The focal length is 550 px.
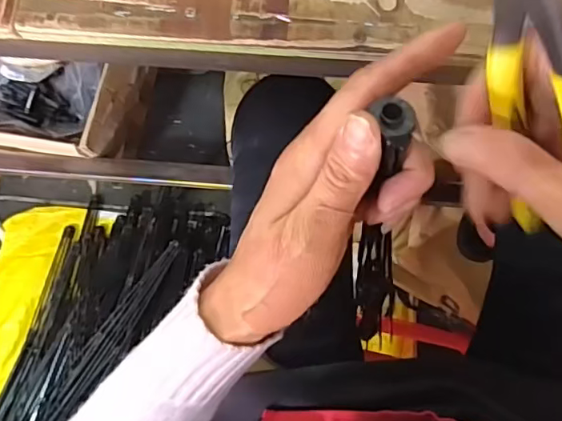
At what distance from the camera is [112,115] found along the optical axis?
1.01m

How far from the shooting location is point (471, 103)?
0.22 m

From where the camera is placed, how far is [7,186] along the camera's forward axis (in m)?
1.17

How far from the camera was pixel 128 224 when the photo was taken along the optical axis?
3.618 ft

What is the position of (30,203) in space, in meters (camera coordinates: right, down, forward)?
(-0.507, -0.015, 1.173)

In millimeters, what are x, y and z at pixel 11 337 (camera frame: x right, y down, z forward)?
(-517, 246, 1114)

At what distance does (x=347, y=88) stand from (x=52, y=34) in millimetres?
290

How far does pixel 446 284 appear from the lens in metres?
1.03

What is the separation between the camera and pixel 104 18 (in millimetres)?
417

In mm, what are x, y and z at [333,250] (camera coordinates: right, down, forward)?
(23, 17, 231)

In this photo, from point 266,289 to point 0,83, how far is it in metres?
0.96

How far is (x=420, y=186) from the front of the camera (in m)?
0.24

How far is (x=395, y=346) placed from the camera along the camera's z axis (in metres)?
1.02

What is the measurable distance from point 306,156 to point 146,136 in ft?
3.24

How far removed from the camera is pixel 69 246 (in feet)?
3.72
